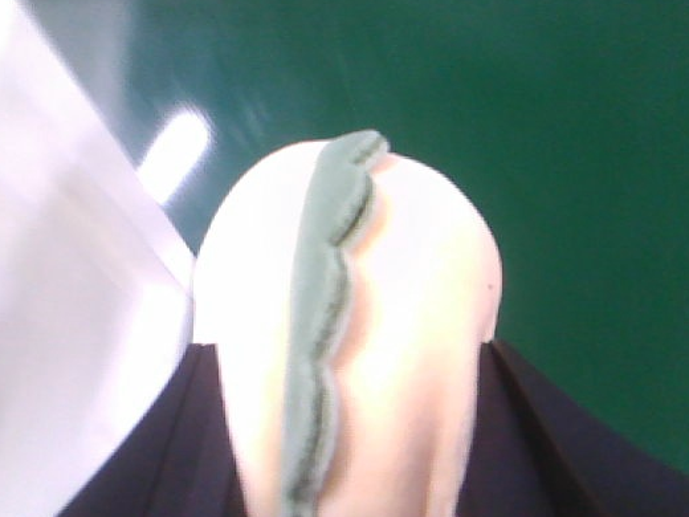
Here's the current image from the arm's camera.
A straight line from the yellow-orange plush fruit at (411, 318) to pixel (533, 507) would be 2.9 cm long.
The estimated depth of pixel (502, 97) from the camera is 37.7 cm.
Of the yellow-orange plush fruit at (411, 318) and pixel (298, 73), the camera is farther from pixel (298, 73).
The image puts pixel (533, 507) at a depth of 8.0 cm.
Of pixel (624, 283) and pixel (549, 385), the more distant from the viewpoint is pixel (624, 283).
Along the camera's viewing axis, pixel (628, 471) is 7.6 cm out.
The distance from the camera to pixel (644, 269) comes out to 32.3 cm.
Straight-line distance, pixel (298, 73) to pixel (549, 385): 32.9 cm.
